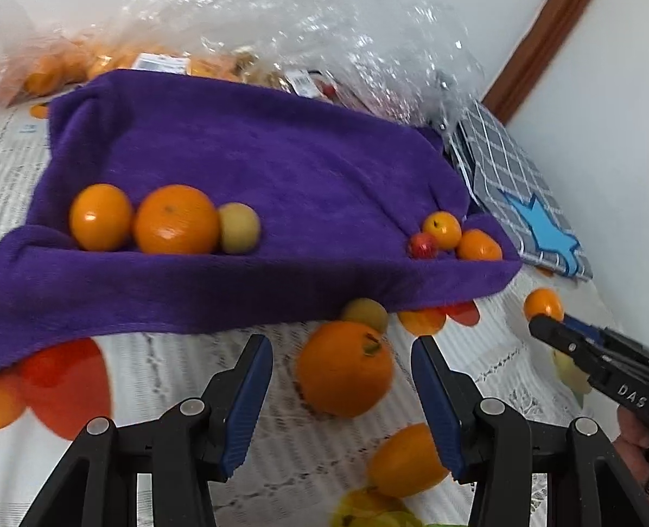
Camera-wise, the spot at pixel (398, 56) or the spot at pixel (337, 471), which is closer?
The spot at pixel (337, 471) sits closer.
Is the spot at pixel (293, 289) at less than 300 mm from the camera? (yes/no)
yes
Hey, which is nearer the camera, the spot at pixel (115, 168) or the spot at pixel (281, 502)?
The closer one is the spot at pixel (281, 502).
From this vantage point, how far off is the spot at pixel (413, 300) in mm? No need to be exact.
Approximately 200 mm.
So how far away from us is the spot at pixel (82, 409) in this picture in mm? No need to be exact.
It's about 97 mm away.
